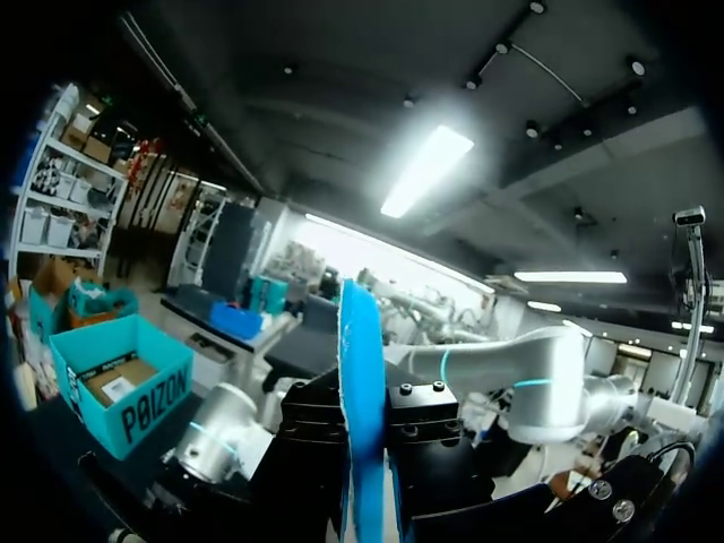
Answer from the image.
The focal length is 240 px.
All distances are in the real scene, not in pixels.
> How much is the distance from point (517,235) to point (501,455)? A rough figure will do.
4.0 m
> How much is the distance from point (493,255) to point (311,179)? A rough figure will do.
5.0 m
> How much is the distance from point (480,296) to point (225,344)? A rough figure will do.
2.1 m
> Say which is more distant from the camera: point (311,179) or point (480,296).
point (311,179)
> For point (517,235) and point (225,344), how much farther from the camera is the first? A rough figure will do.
2.9 m
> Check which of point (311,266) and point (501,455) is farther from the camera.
point (311,266)
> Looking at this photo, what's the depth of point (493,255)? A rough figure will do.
5.6 m
